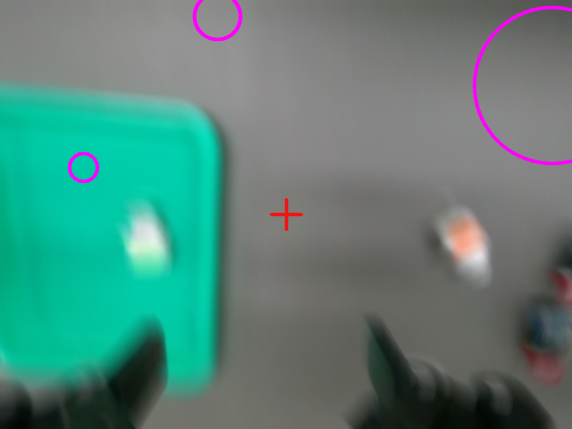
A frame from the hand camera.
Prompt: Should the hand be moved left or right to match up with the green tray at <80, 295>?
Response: Left, as far as I can tell.

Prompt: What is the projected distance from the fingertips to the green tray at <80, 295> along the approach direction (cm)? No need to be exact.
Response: 25 cm more.

